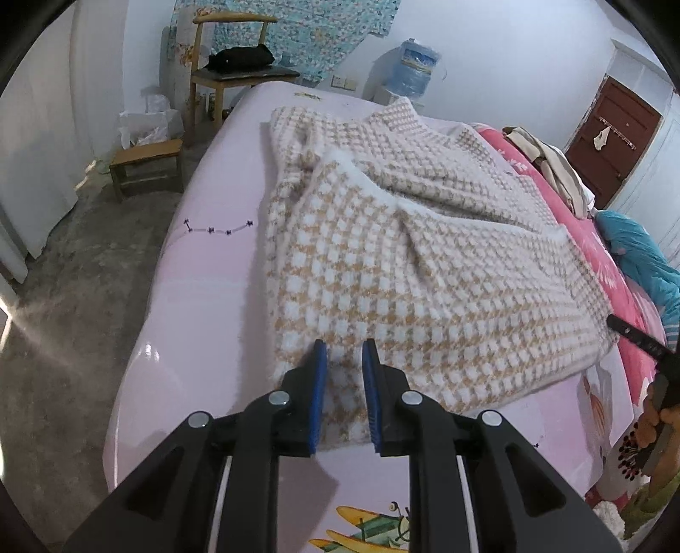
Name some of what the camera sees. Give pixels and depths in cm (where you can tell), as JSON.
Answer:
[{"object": "teal flowered cloth", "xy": [297, 33]}, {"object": "wooden chair", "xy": [229, 72]}, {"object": "bed", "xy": [204, 272], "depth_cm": 14.2}, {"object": "low wooden stool", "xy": [146, 163]}, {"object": "dark brown door", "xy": [612, 141]}, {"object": "water-cooler bottle", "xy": [414, 64]}]

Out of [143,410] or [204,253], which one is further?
[204,253]

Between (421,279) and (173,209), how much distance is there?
86.7 cm

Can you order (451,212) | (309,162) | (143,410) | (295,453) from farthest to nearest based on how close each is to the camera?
(451,212) → (309,162) → (143,410) → (295,453)

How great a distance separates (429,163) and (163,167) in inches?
36.79

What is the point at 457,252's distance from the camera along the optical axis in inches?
6.83

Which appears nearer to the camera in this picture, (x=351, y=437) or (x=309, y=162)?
(x=351, y=437)

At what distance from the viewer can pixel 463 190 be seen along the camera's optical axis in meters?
0.236

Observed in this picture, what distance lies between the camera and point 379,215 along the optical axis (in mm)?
177

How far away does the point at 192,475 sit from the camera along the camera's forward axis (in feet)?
0.136

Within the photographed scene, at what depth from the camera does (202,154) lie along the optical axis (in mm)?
926

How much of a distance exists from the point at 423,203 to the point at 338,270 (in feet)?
0.388

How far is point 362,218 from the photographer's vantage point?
0.540 ft

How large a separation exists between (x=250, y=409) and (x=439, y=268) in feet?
0.453

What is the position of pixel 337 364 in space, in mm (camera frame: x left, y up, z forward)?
(1, -34, 115)

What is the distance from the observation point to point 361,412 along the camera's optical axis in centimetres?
10.3

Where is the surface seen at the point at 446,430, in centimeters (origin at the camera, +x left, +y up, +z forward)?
(-2.8, -3.7, 5.8)

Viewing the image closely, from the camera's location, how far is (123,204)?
67.2 cm
